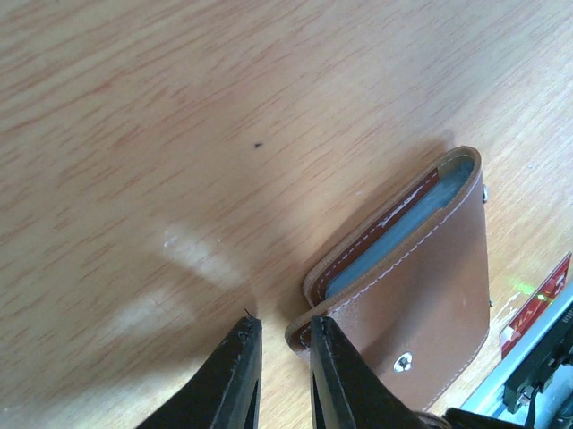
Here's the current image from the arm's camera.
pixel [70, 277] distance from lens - 0.064 metres
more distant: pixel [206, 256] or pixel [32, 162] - pixel [206, 256]
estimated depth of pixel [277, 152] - 0.078 metres
